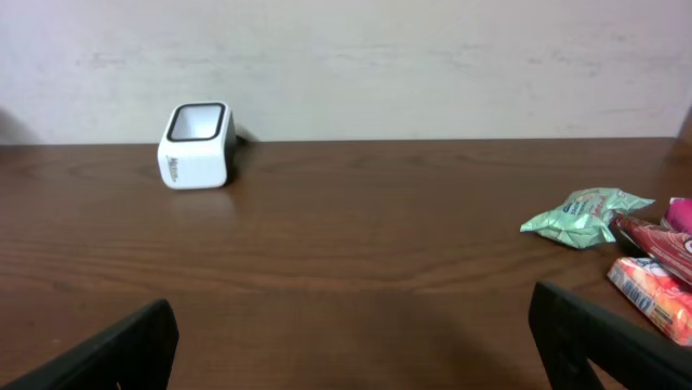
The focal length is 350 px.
Prompt: Robot hand: nearer to the pink packet seen at <676, 221> or to the teal packet seen at <575, 223>?
Response: teal packet

